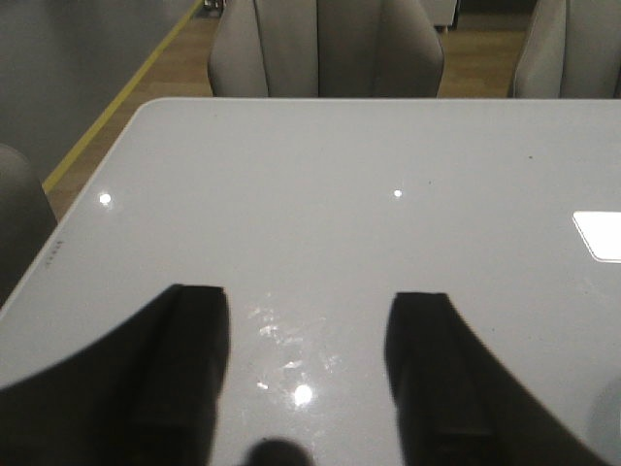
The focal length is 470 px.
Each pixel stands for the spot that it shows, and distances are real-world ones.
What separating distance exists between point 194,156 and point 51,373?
66.3 centimetres

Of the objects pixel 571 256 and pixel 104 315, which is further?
pixel 571 256

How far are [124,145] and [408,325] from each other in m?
0.730

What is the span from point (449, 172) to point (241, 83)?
1.770 ft

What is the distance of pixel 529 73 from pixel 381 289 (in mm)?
620

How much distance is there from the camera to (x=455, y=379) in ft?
0.273

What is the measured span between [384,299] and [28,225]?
561 millimetres

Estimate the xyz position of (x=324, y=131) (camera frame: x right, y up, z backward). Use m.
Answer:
(0.021, 0.129, -0.767)

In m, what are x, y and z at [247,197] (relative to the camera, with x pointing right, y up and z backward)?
(-0.085, 0.019, -0.637)

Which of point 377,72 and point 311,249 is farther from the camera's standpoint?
point 377,72

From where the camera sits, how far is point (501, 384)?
0.270ft

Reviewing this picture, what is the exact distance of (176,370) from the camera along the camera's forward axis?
0.282 ft

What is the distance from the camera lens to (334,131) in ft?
2.512

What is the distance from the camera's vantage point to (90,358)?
8.3 centimetres

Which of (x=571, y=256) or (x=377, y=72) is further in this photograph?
(x=377, y=72)

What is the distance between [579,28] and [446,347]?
41.11 inches

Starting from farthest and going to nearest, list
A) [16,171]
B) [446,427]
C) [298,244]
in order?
[16,171], [298,244], [446,427]

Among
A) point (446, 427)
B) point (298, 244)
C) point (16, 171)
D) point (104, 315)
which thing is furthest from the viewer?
point (16, 171)

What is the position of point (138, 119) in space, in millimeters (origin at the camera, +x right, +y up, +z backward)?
(-292, 155, -807)

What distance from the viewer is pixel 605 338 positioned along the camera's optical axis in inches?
17.64

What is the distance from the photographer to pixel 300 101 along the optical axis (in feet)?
2.781

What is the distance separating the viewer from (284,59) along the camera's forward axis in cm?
107.1

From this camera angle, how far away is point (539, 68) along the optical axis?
91.0 centimetres
